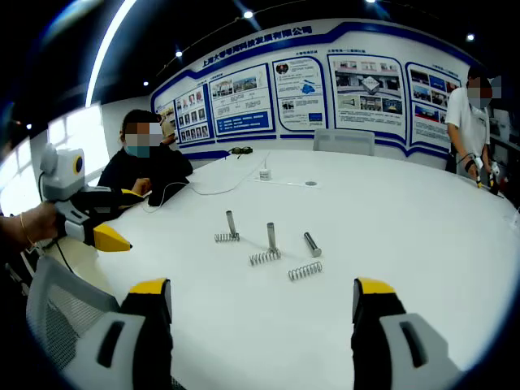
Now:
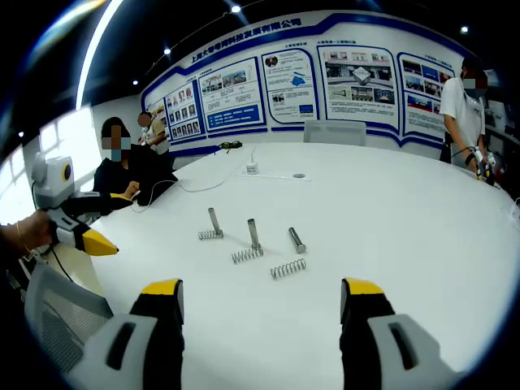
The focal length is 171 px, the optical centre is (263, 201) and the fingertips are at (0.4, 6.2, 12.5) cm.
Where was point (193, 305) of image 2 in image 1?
[205, 307]
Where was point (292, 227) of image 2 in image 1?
[308, 232]
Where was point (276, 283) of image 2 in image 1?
[293, 286]
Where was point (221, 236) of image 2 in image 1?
[237, 239]
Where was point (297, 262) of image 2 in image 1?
[314, 264]
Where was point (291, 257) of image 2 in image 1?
[307, 261]
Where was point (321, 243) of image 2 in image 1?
[335, 246]
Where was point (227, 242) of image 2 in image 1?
[243, 245]
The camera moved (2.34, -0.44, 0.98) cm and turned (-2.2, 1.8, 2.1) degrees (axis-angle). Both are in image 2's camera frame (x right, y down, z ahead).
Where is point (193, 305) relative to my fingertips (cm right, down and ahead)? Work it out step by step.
Match in image 1: (205, 307)
Lens distortion: too large to triangulate
Estimated depth ≈ 19.3 cm
Right of the camera ≈ -9.7 cm
Down from the camera ≈ 14.7 cm
Offset = (right, down, depth) - fingertips = (-9.7, 14.7, 19.3) - (0.4, 6.2, 12.5) = (-10.1, 8.5, 6.8) cm
Would closing now pinch that exact spot? no
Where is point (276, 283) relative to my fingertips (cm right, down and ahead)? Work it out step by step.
Match in image 1: (293, 286)
Lens distortion: too large to triangulate
Estimated depth ≈ 22.0 cm
Right of the camera ≈ 1.9 cm
Down from the camera ≈ 11.7 cm
Offset = (right, down, depth) - fingertips = (1.9, 11.7, 22.0) - (0.4, 6.2, 12.5) = (1.5, 5.5, 9.5) cm
Would closing now pinch that exact spot? no
